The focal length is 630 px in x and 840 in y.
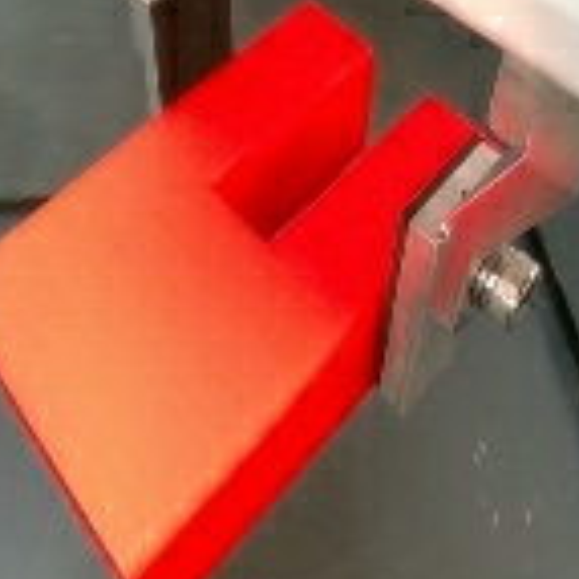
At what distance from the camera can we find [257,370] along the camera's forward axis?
0.382 ft

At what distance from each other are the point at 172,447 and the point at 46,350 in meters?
0.03

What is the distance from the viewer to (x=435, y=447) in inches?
9.61

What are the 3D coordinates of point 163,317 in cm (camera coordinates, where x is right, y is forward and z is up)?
(-2.4, 12.2, -0.4)

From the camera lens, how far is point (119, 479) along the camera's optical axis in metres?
0.10

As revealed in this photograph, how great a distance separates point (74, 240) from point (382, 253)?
0.207ft

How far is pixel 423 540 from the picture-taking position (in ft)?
0.74

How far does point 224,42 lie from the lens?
0.519 feet

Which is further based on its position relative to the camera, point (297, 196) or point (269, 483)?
point (297, 196)

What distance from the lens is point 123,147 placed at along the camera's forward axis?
144mm

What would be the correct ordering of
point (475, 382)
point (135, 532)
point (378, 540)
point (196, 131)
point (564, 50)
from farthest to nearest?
point (475, 382), point (378, 540), point (196, 131), point (135, 532), point (564, 50)

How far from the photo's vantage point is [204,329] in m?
0.12

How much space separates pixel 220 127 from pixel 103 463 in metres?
0.07

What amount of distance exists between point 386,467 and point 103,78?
0.17 metres

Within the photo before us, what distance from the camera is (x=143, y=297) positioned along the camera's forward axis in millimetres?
124

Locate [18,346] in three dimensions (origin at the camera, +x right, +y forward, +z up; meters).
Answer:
(-0.052, 0.118, -0.008)

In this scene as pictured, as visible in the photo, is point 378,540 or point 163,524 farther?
point 378,540

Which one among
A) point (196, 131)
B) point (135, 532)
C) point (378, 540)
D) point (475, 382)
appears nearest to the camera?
point (135, 532)

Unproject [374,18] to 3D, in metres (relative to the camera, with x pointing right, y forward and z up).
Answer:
(0.038, 0.293, 0.090)

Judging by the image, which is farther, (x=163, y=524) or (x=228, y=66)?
(x=228, y=66)

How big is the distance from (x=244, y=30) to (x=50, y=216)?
6.69 inches

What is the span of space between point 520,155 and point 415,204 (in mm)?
18

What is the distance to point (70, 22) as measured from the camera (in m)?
0.27
